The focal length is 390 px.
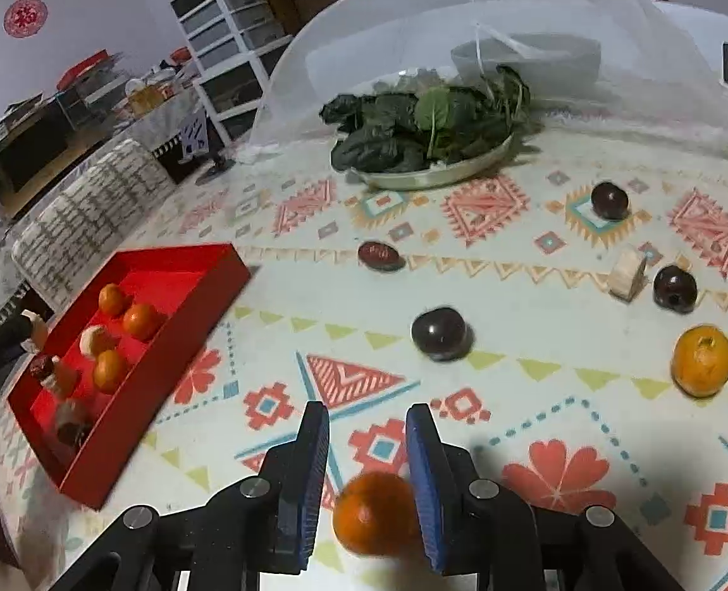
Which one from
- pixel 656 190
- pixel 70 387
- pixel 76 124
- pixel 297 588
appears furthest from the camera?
pixel 76 124

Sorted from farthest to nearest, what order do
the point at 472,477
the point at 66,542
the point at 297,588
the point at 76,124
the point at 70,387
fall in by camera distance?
1. the point at 76,124
2. the point at 70,387
3. the point at 66,542
4. the point at 297,588
5. the point at 472,477

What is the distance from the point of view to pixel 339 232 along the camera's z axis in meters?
0.326

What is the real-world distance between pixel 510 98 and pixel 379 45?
0.259m

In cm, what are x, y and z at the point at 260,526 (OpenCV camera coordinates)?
(-2.2, 4.9, 6.9)

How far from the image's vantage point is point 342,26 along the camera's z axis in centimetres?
46.7

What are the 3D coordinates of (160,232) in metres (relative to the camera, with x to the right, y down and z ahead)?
(-0.291, -0.093, 0.499)

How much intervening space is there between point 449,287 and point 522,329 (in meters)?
0.057

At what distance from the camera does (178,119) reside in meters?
1.408

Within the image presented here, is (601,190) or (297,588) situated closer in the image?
(297,588)

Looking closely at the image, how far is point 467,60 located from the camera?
0.353 m

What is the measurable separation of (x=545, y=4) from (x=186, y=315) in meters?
0.498

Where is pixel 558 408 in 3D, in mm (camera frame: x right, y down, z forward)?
(91, 52, 161)

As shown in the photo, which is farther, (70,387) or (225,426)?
(70,387)

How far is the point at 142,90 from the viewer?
1.283m

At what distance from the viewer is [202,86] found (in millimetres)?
1426

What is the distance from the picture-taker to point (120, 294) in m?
0.356

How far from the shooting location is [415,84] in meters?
0.495

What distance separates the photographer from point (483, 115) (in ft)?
0.978

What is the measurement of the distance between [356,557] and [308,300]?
176mm

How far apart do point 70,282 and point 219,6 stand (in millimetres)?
1203

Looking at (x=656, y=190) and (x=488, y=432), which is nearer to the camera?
(x=488, y=432)

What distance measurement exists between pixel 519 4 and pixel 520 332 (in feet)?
1.362
